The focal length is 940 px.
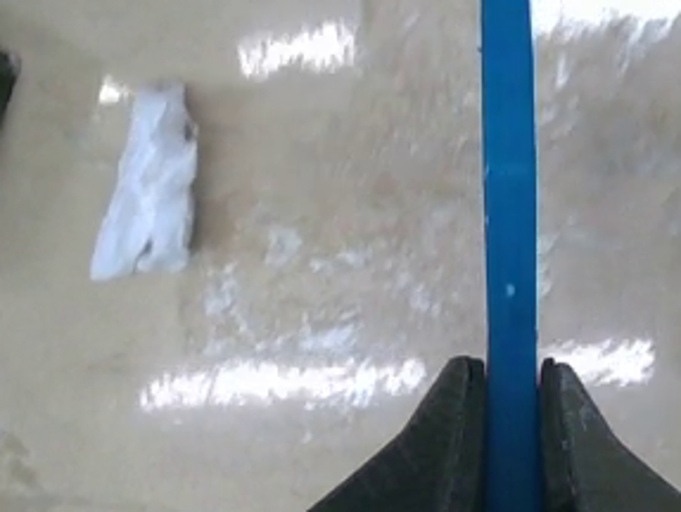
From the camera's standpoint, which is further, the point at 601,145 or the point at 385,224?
the point at 385,224

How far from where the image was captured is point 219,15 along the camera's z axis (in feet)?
1.12

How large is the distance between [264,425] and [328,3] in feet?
0.52

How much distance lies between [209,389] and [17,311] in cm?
8.5

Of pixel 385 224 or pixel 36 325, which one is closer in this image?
pixel 385 224

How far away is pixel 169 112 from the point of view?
33.9cm

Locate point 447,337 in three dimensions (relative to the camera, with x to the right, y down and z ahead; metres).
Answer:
(0.038, 0.029, 0.334)

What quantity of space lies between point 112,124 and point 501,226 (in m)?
0.26

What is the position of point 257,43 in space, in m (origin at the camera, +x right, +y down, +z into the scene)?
(-0.028, -0.074, 0.340)

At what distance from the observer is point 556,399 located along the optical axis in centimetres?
12.0

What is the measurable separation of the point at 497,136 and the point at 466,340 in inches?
8.01

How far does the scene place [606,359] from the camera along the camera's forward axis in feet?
1.03

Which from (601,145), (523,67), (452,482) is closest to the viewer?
(452,482)

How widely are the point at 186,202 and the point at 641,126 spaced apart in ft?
0.52

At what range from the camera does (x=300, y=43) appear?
334 millimetres

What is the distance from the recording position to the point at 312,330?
0.35 meters

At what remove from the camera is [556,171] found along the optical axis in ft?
1.01

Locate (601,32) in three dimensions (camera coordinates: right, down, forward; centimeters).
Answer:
(8.4, -7.3, 29.5)

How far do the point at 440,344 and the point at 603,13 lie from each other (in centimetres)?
12.8

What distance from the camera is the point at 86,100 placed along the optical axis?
36.8 cm

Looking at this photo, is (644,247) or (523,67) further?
(644,247)

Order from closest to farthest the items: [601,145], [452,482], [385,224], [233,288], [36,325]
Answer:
1. [452,482]
2. [601,145]
3. [385,224]
4. [233,288]
5. [36,325]

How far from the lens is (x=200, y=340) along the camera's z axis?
1.216 feet
